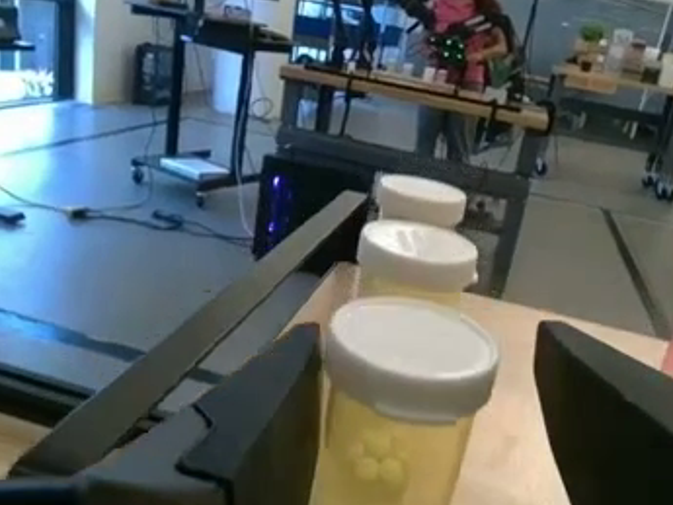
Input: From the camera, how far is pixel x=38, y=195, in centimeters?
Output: approx. 309.9 centimeters
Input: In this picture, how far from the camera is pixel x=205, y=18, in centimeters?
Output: approx. 307.8 centimeters
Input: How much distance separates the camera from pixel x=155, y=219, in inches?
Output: approx. 122.4 inches
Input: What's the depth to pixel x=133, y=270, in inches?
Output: approx. 101.8 inches
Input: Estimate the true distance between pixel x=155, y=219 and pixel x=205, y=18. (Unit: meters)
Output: approx. 1.003 meters
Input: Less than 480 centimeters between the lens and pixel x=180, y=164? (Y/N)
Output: Y
